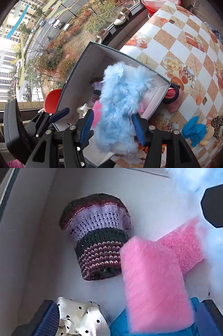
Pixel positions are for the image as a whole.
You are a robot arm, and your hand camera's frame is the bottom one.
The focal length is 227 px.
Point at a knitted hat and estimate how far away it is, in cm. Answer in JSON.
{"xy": [96, 233], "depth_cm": 19.0}
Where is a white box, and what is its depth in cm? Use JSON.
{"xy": [45, 185], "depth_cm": 22.2}
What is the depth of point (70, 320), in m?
0.172
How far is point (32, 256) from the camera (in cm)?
22.4
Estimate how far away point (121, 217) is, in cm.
21.1
